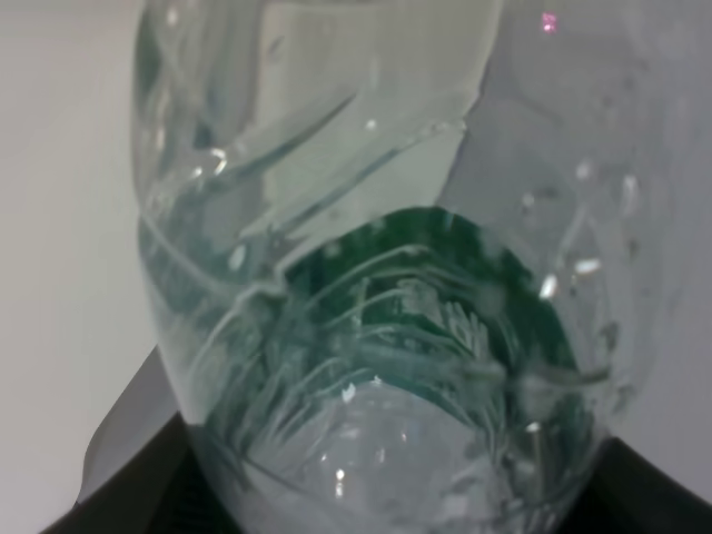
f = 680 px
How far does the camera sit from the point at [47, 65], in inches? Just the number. 6.9
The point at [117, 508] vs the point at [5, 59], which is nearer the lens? point at [117, 508]
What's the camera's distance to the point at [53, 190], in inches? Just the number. 7.8
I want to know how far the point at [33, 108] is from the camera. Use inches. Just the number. 7.1
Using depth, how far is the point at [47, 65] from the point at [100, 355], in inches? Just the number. 4.8
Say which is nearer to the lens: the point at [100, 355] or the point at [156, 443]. point at [156, 443]
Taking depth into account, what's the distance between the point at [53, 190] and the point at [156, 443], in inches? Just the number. 4.6
